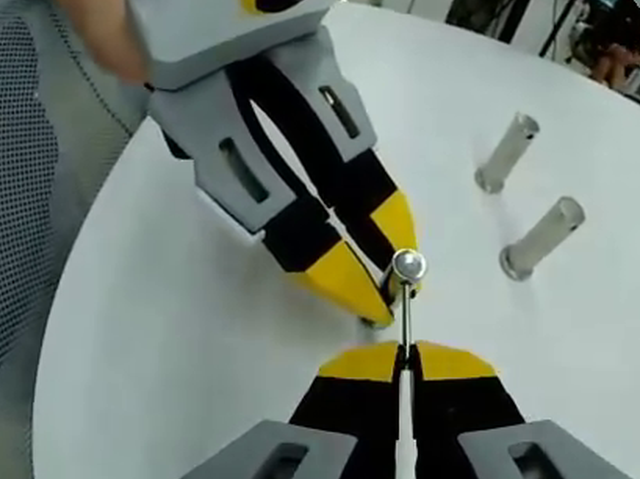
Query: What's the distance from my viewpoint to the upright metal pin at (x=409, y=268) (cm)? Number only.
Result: 11.9
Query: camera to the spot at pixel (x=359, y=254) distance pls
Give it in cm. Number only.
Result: 19.2
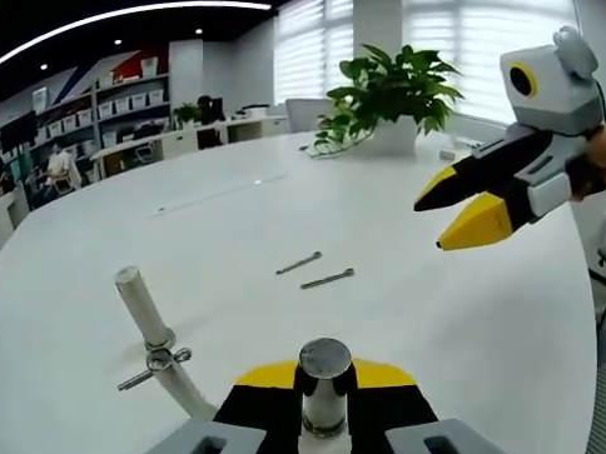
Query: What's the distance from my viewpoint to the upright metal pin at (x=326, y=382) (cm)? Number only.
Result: 8.5
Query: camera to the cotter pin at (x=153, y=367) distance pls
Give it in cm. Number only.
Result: 8.5
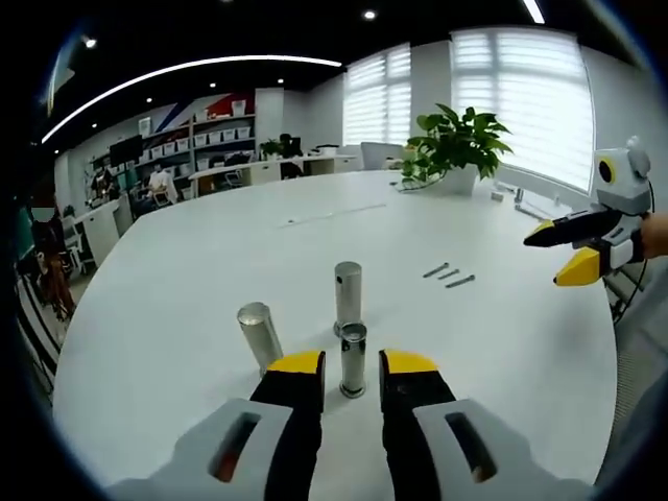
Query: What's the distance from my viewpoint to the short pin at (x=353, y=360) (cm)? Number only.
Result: 11.2
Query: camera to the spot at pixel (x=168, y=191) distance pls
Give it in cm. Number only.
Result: 296.5
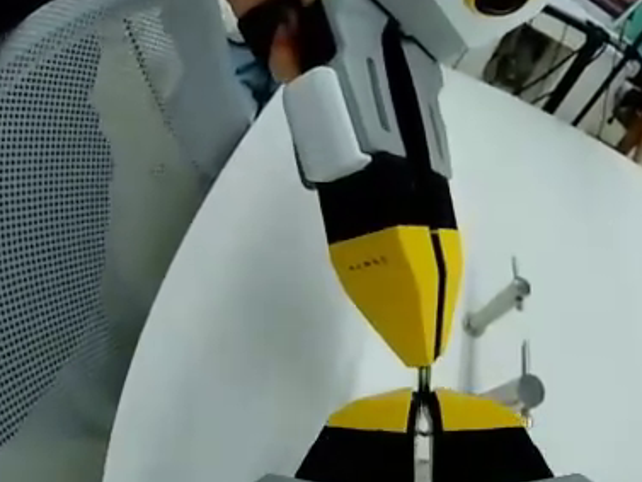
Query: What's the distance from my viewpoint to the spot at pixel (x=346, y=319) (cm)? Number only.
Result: 22.9
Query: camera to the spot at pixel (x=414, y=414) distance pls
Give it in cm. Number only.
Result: 9.3
